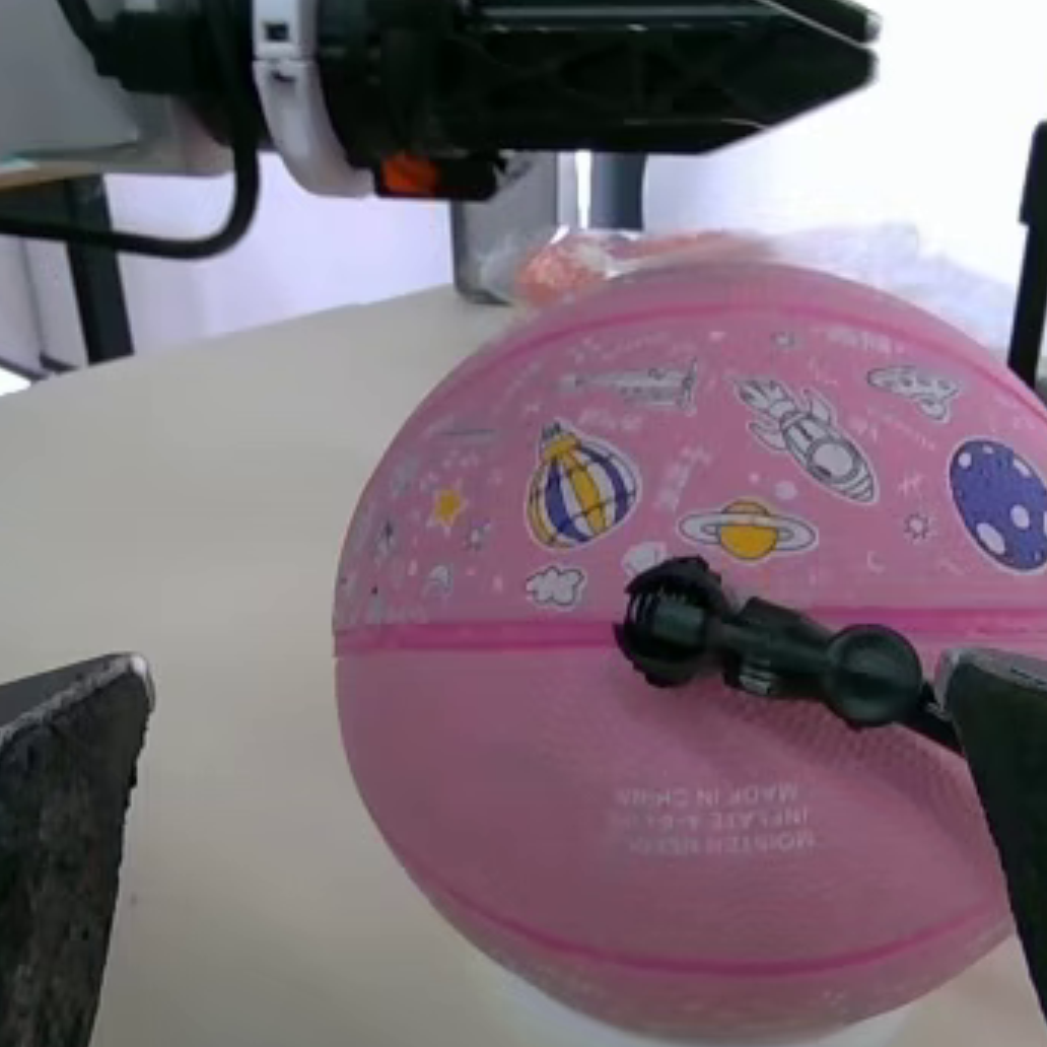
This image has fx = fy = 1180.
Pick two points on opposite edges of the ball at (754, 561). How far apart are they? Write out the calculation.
True span ≈ 15.4 cm
Endpoints: (555, 998), (878, 292)
Span in pixels = √((878 − 555)² + (998 − 292)²) = 776 px
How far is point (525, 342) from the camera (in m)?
0.247
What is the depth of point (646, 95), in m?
0.227
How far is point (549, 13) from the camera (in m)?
0.223
